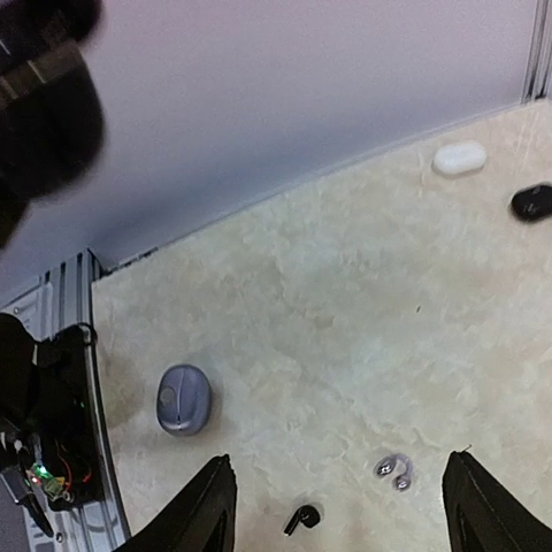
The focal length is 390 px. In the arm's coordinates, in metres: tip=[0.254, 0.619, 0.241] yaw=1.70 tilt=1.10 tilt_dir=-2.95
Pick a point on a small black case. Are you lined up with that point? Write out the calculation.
Small black case: pixel (538, 201)
Where the gripper would land, going straight down: (370, 513)
Gap right in the image: about 0.200 m
Gap up in the image: about 0.275 m
Image right, in the arm's axes = (cos(yaw), sin(yaw)) = (cos(1.70), sin(1.70)) = (-0.129, 0.992)
Image up, in the arm's axes = (-sin(yaw), cos(yaw)) = (-0.992, -0.129)
Move = gap right * image right + gap up * image up = 0.200 * (-0.129, 0.992) + 0.275 * (-0.992, -0.129) = (-0.299, 0.163) m
Goal = tip + move = (0.254, 0.619) + (-0.299, 0.163) = (-0.045, 0.782) m
Distance to move = sqrt((-0.299)^2 + 0.163^2) = 0.341 m
Lined up (within 0.02 m)? 0.341 >= 0.02, so no
